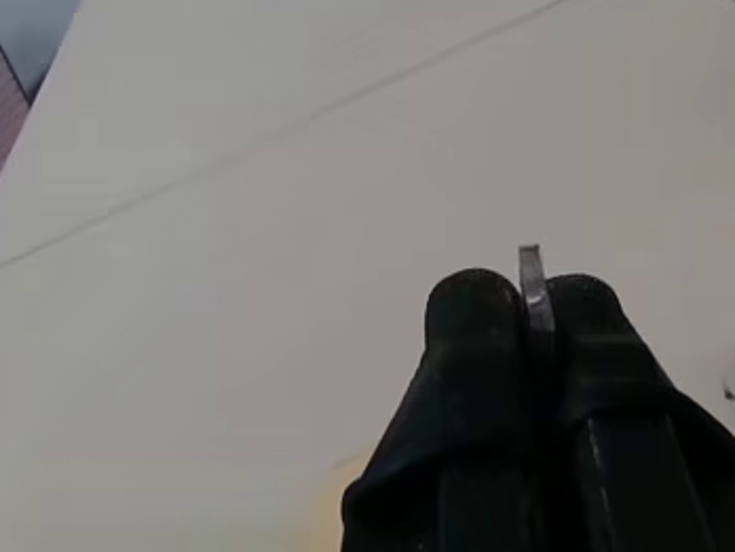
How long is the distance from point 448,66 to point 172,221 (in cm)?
17.0

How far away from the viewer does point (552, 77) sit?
9.01 inches

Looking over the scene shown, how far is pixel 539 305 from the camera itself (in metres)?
0.088

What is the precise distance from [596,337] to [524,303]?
1.3 centimetres

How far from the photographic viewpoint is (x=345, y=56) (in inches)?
12.96

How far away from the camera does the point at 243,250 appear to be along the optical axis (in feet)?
1.055

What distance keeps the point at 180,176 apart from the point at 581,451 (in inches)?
14.19

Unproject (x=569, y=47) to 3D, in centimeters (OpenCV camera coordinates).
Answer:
(5.7, -6.4, 22.9)

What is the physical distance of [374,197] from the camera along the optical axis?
0.269m

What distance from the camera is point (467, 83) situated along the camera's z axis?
0.258m

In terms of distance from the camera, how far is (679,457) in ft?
0.208

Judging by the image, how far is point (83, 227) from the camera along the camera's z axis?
1.579 feet

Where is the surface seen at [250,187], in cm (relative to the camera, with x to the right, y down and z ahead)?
(-4.6, -3.6, 34.1)

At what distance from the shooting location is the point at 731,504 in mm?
65

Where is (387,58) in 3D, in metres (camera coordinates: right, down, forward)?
(0.008, -0.080, 0.304)
